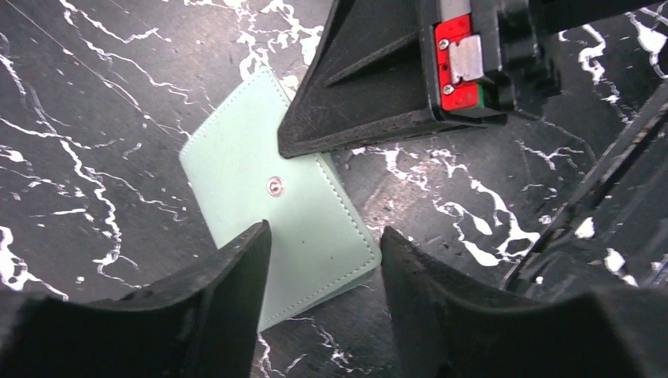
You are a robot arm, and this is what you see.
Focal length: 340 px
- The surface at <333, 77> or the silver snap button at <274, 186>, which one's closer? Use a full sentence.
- Between the silver snap button at <274, 186> and the surface at <333, 77>, the one that comes first in depth is the surface at <333, 77>.
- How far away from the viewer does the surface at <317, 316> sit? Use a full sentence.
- As far as I can tell, the surface at <317, 316> is 21.3 cm from the camera.
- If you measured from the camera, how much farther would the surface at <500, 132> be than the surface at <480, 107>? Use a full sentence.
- Seen from the camera, the surface at <500, 132> lies further off than the surface at <480, 107> by about 13.9 cm.
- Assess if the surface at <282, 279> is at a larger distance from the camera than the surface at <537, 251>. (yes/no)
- No.
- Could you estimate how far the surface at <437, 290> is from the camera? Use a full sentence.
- The surface at <437, 290> appears at a camera distance of 8.0 cm.
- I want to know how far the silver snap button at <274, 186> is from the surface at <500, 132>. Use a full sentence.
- The 3D distance between the silver snap button at <274, 186> and the surface at <500, 132> comes to 15.2 cm.
